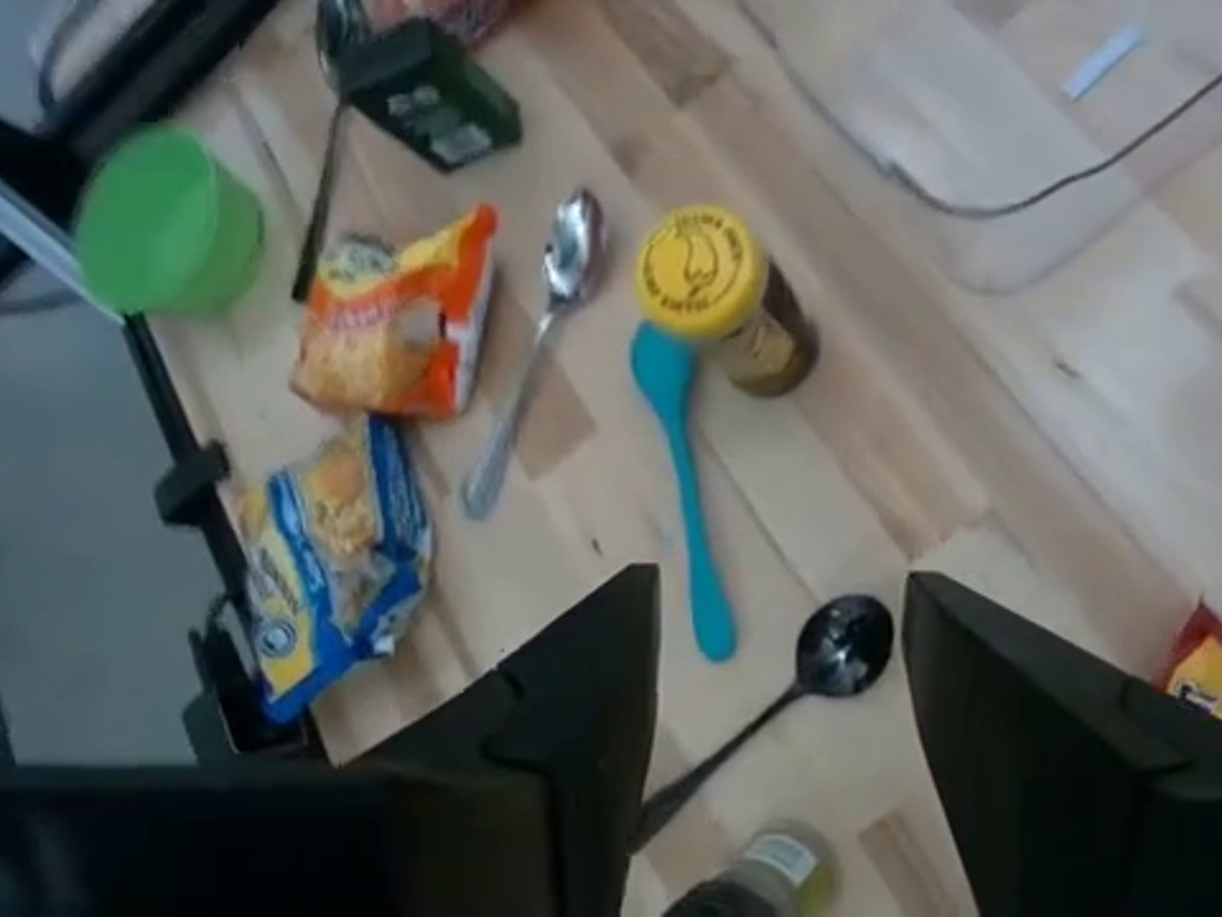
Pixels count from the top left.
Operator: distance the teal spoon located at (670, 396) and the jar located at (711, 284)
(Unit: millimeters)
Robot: 110
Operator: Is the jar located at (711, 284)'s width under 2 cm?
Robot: No.
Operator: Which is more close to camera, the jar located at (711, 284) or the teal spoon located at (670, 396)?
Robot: jar
